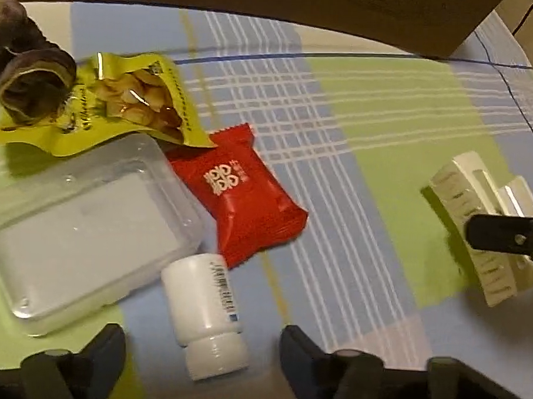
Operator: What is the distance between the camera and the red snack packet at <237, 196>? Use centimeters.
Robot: That's 19.1cm.
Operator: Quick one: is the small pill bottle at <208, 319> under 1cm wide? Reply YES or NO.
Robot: NO
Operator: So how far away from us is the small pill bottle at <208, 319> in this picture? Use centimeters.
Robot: That's 16.5cm.
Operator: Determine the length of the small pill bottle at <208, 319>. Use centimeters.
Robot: Around 4.8cm long.
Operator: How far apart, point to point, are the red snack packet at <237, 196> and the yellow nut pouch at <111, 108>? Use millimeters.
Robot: I'd say 75mm.
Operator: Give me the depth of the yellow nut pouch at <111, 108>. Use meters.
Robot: I'd estimate 0.203m.
